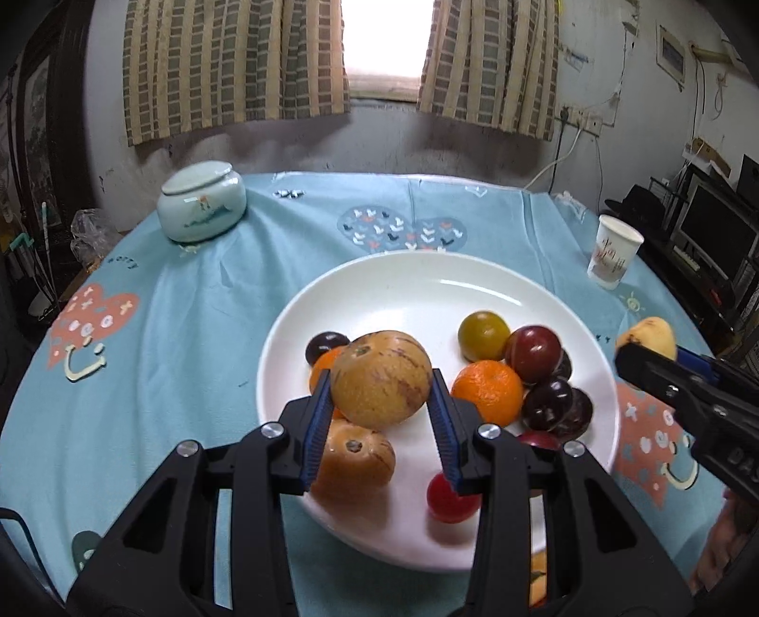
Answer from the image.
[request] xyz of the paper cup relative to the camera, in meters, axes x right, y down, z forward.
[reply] (0.298, -0.054, 0.282)
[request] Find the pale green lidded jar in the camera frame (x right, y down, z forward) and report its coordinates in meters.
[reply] (-0.221, -0.124, 0.301)
